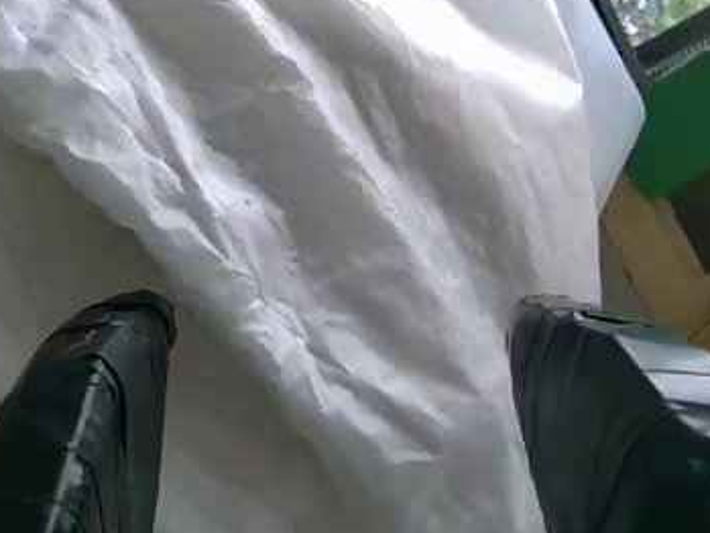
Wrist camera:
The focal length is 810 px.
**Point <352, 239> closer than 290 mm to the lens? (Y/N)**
Y

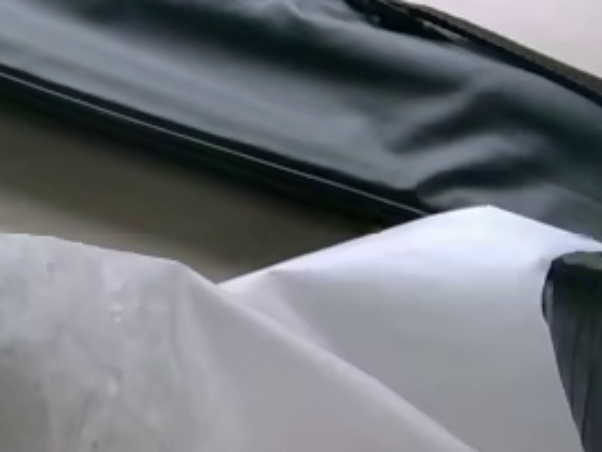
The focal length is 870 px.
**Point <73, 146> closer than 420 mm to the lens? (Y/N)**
Y

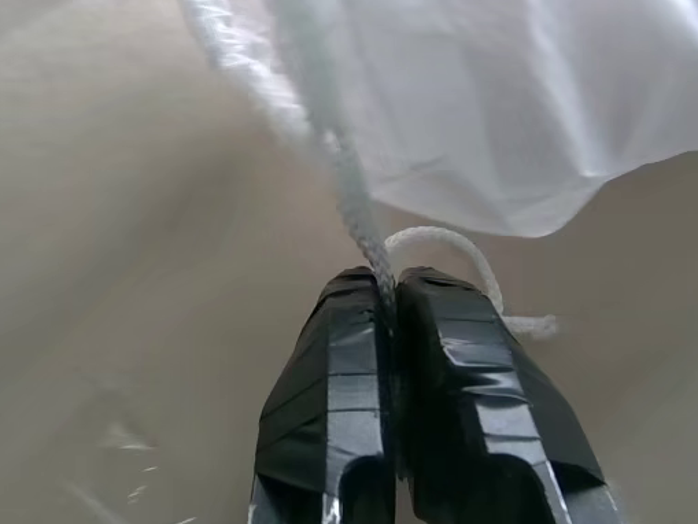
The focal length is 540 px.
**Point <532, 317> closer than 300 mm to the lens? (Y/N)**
Y

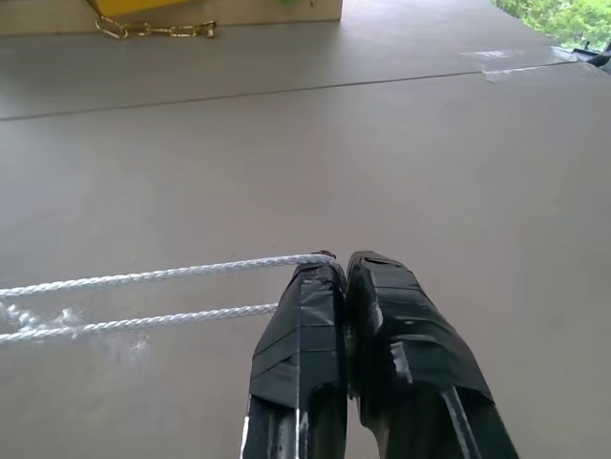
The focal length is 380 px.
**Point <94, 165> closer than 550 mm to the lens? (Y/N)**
Y

